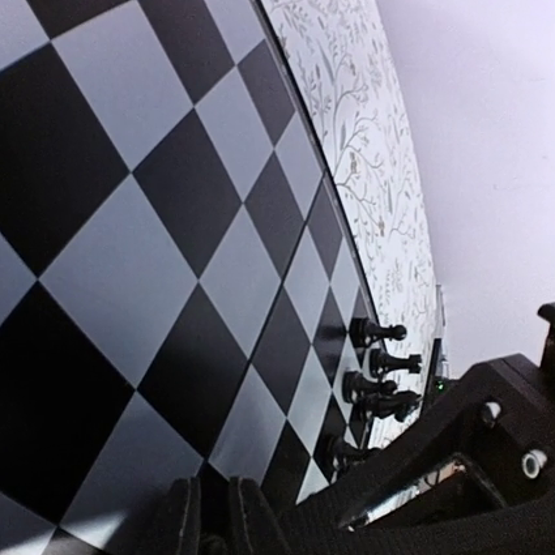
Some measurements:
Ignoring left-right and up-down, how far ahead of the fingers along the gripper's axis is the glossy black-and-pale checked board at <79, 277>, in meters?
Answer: 0.007 m.
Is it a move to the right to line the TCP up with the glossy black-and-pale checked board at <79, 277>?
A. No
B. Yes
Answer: A
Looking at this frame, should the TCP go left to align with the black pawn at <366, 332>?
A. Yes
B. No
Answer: B
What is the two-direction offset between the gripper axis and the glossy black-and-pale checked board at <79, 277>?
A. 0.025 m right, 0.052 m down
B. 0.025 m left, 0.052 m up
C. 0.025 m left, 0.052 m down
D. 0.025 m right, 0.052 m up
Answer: B
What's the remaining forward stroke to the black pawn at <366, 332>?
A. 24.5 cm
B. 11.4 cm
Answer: B
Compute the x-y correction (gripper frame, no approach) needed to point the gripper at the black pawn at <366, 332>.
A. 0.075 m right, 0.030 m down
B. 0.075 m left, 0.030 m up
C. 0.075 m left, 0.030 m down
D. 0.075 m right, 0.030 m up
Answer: A
